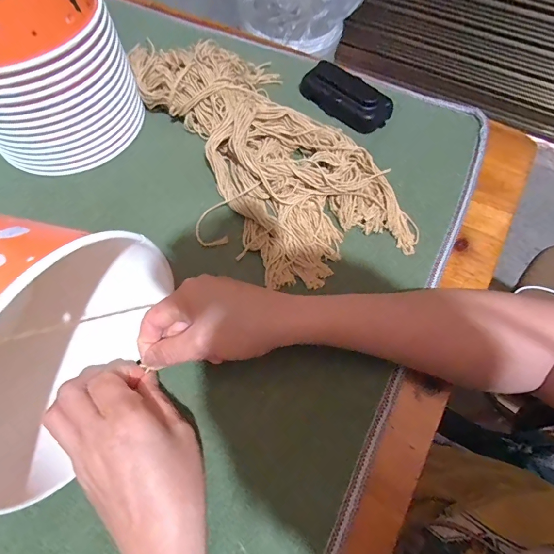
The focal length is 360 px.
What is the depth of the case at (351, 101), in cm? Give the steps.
Edge pixels: (305, 74), (386, 121)
True span ≈ 10.8 cm
Span in pixels = √((386 - 305)² + (121 - 74)²) = 94 px
Distance from the camera = focal length · true span / span in pixels = 360 · 10.8 / 94 = 41.4 cm
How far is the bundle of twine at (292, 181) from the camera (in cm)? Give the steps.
Edge pixels: (214, 42), (314, 290)
True span ≈ 27.7 cm
Span in pixels = √((314 - 214)² + (290 - 42)²) = 267 px
Distance from the camera = focal length · true span / span in pixels = 360 · 27.7 / 267 = 37.3 cm
